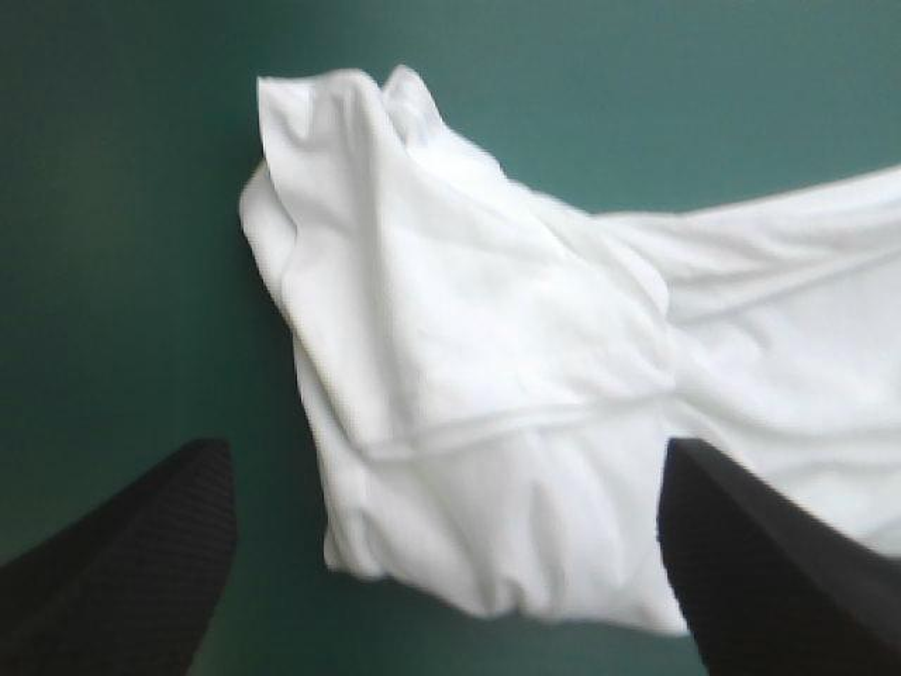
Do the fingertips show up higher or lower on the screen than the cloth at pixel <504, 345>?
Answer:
In the photo, the fingertips appear lower than the cloth at pixel <504, 345>.
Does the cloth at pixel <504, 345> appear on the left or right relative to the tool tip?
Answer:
From what I can see, right.
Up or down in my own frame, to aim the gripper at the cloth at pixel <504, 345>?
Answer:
Move down.
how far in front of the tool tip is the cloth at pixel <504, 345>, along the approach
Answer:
The cloth at pixel <504, 345>: 17.8 cm.
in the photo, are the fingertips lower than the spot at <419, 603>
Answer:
No.
